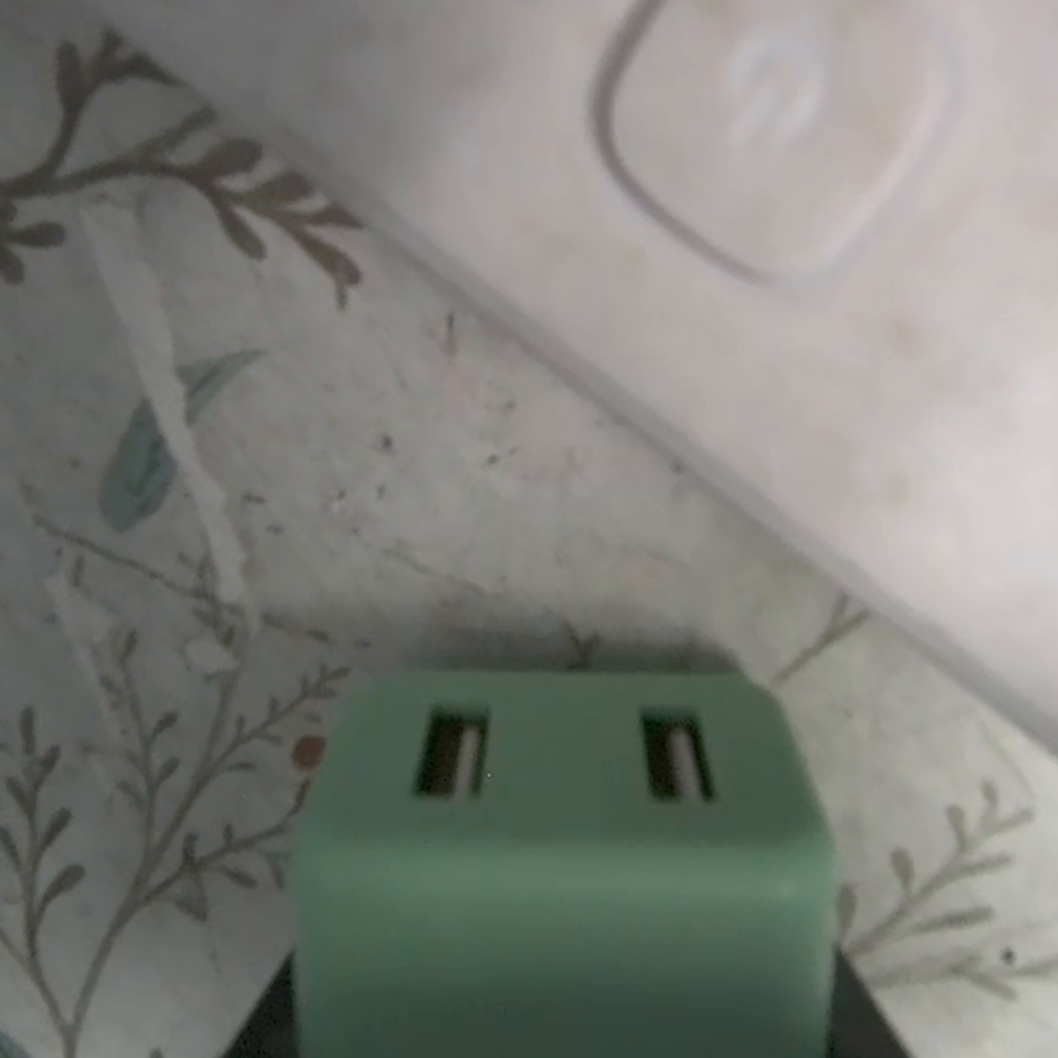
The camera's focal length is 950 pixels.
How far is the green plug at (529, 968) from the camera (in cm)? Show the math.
Actual span ≈ 3.9 cm
Endpoints: (292, 968), (834, 968)
Span in the image = 834 - 292 = 542 px
Depth = focal length · actual span / span in the image = 950 · 3.9 / 542 = 6.8 cm
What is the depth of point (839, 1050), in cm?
7.4
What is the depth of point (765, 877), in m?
0.066
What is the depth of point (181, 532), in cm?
9.6
